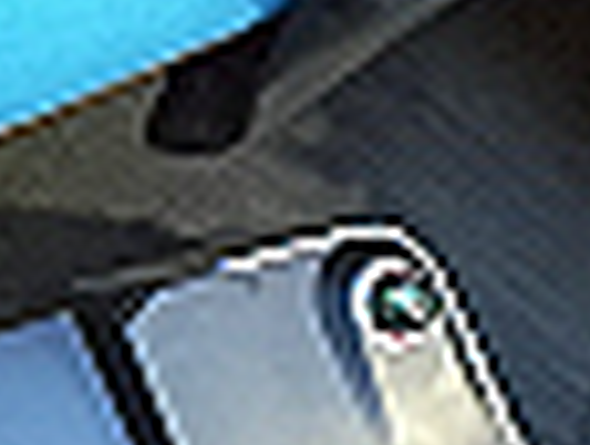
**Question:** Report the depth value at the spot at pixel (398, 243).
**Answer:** Approximately 65.2 centimetres.

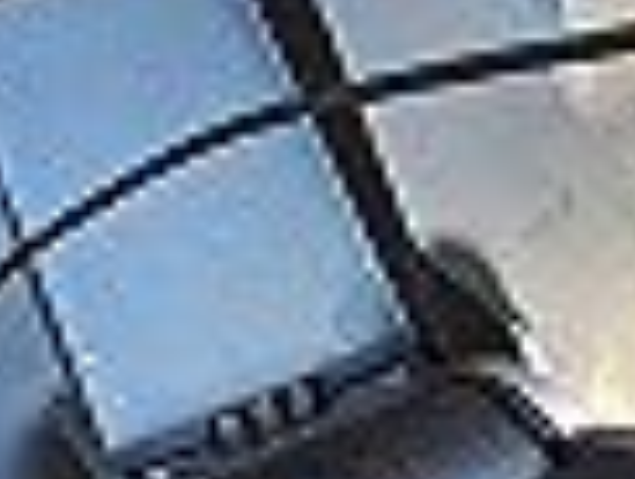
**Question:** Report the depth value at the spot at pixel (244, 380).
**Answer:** Approximately 46.2 centimetres.

